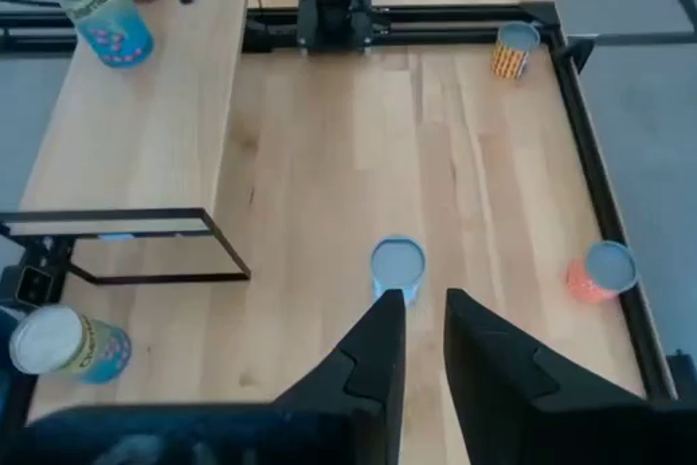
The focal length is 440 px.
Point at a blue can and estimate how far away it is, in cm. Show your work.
Pixel: (399, 260)
Edge pixels: (371, 265), (423, 273)
Size in the image = sqrt((423 - 371)**2 + (273 - 265)**2) = 53 px
True size ~ 5.9 cm
Depth = focal length * true size / size in the image = 440 * 5.9 / 53 = 49.0 cm
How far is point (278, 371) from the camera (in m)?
0.516
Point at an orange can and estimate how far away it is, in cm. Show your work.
Pixel: (519, 38)
Edge pixels: (496, 46), (529, 52)
Size in the image = sqrt((529 - 496)**2 + (52 - 46)**2) = 34 px
True size ~ 5.1 cm
Depth = focal length * true size / size in the image = 440 * 5.1 / 34 = 66.0 cm
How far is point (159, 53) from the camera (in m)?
0.527
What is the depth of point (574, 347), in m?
0.529
